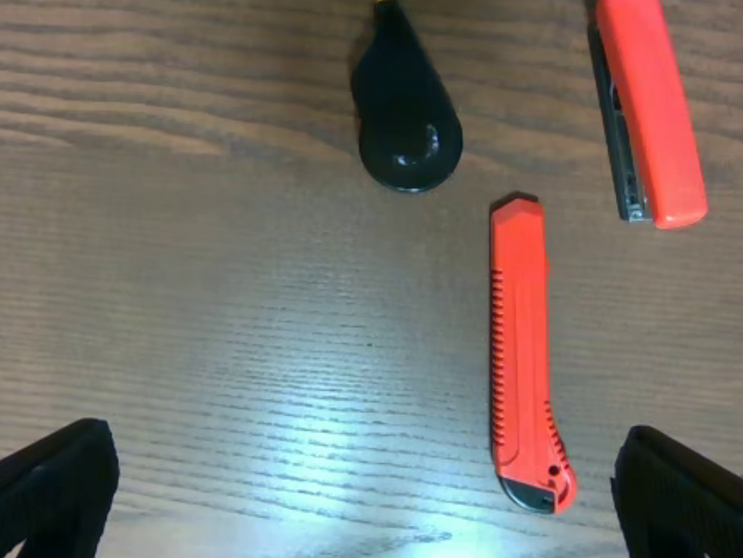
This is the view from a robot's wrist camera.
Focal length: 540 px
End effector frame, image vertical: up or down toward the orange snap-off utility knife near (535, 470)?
down
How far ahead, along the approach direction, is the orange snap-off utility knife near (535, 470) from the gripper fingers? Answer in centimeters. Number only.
11.3
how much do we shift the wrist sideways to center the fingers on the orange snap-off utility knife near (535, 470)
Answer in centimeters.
right by 8.1
